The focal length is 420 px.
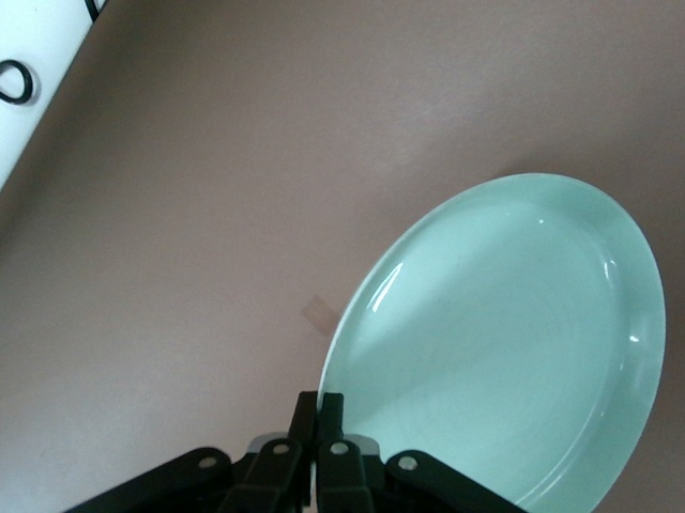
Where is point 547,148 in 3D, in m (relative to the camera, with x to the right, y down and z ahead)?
(0.122, -0.068, 0.249)

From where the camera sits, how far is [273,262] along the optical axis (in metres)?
0.326

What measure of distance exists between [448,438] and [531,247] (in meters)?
0.100

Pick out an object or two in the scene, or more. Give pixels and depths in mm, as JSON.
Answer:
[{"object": "green plate", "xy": [503, 354], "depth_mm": 203}]

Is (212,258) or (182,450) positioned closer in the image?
(212,258)

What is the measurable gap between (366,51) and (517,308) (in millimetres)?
182

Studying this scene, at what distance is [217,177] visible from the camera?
318mm

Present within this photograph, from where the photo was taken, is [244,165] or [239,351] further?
[239,351]

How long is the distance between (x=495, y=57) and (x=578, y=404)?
0.667 feet

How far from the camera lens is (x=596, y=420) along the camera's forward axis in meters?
0.225

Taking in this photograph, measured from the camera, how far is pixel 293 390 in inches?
14.06

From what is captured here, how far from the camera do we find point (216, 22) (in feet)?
0.932

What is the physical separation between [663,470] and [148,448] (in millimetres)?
457

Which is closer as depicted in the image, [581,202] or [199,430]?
[581,202]

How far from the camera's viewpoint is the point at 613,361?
225 mm

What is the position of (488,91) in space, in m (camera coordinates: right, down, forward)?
(0.086, -0.103, 0.249)

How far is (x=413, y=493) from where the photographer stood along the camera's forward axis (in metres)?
0.100

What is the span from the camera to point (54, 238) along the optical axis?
1.262 ft
